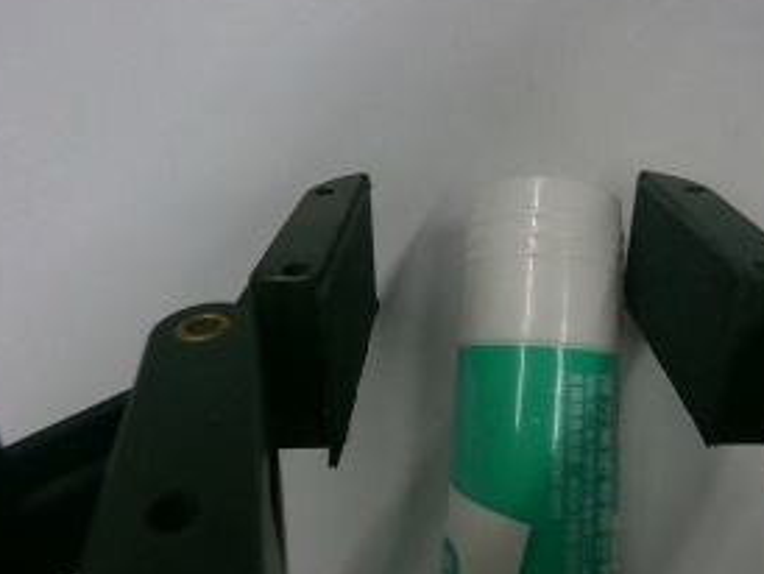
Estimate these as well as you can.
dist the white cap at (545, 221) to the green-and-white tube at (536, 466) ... 36 mm
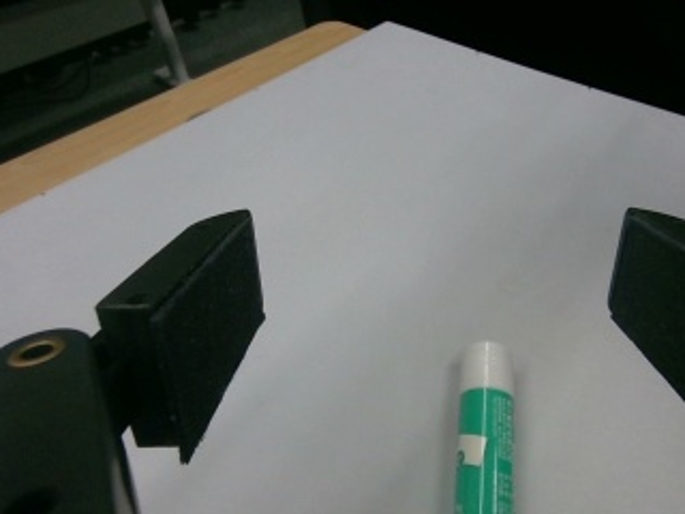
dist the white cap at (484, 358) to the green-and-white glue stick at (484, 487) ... 58 mm
